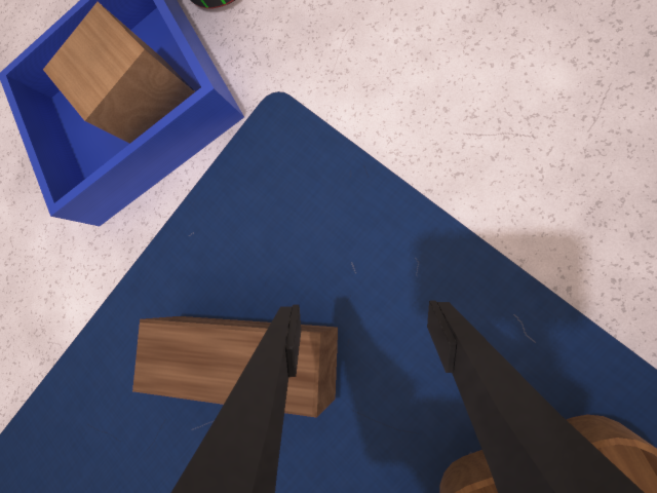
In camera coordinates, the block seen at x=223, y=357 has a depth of seven inches.
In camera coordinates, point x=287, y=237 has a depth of eight inches.
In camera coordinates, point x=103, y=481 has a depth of eight inches.
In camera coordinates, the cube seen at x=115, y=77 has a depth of seven inches.
